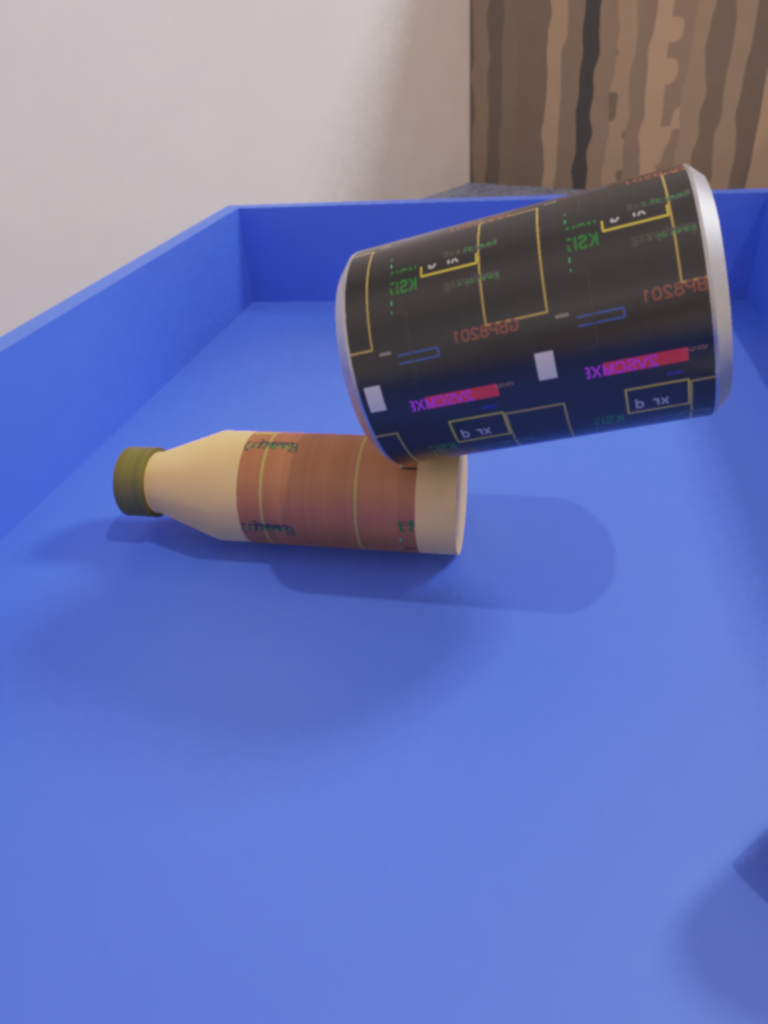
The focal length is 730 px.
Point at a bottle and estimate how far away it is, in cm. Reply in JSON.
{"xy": [298, 491], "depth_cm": 27.7}
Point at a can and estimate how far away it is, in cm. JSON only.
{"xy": [541, 322], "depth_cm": 20.2}
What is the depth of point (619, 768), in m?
0.206
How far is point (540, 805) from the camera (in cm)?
19.8
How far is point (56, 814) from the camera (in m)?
0.206
